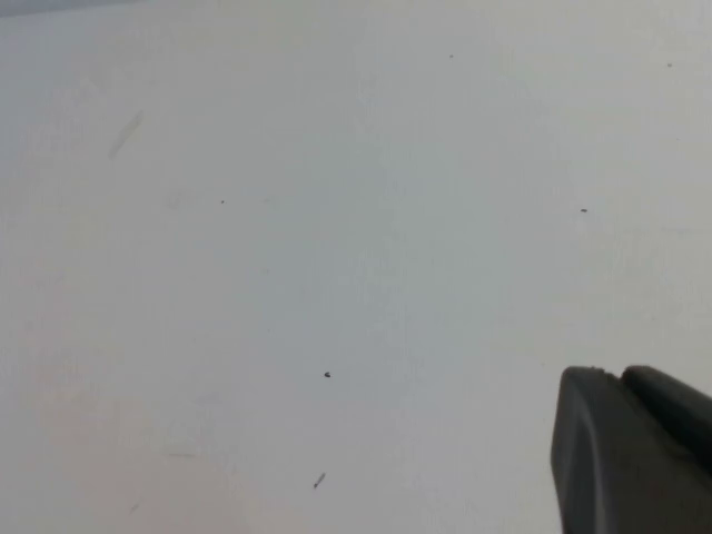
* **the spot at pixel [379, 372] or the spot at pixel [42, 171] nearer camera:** The spot at pixel [379, 372].
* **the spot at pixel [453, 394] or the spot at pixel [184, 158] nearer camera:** The spot at pixel [453, 394].
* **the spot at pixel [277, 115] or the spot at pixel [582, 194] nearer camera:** The spot at pixel [582, 194].
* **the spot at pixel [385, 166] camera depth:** 14.2 inches.
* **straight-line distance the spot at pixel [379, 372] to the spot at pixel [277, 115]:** 8.0 inches.
